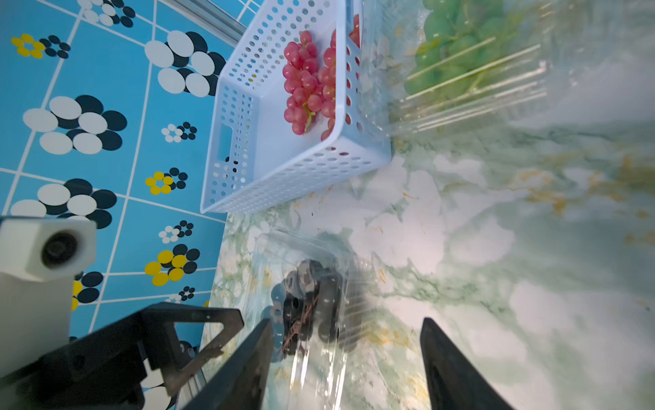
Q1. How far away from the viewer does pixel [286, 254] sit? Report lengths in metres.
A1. I'd estimate 0.321 m.

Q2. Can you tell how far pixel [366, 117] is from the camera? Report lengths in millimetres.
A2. Approximately 181 mm.

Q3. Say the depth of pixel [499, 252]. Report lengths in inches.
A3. I'd estimate 5.9 in.

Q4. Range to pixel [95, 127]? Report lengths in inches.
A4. 16.6 in, roughly.

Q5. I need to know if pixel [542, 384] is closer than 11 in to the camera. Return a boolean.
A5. True

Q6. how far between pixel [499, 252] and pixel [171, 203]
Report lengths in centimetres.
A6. approx 60.9 cm

